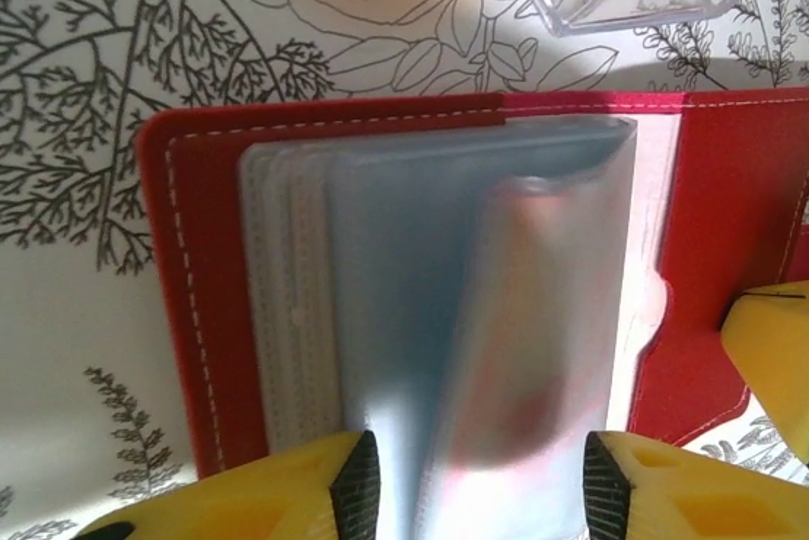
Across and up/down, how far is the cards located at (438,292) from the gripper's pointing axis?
It's 0.007m left and 0.026m up in the gripper's frame.

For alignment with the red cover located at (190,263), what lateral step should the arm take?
Should be 0.042m left.

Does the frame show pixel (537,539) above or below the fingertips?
In the frame, pixel (537,539) is below the fingertips.

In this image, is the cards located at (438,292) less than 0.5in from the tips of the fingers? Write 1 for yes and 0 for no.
0

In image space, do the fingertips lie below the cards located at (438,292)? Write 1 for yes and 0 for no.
1.

